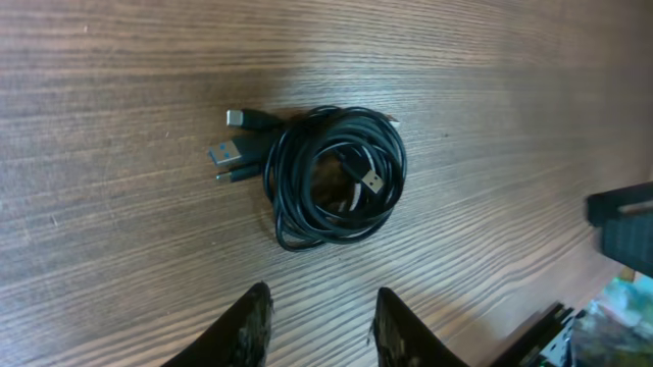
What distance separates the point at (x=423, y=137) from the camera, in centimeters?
Approximately 26.4 centimeters
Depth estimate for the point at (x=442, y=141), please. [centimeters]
Approximately 27.8 centimeters
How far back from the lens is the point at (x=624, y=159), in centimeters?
Approximately 56.5 centimeters
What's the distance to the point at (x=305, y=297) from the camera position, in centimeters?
Approximately 22.3 centimeters
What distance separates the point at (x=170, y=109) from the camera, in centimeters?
Approximately 15.9 centimeters
